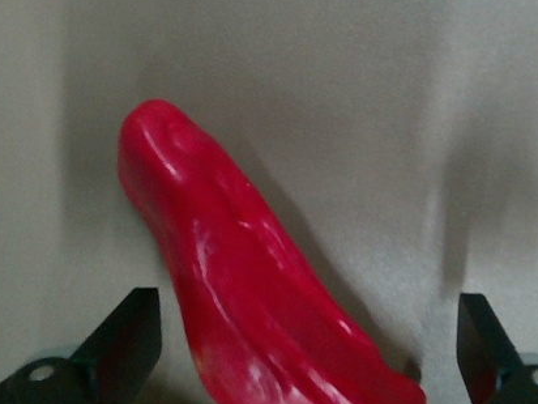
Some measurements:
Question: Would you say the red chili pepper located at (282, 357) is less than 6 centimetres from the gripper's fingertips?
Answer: Yes

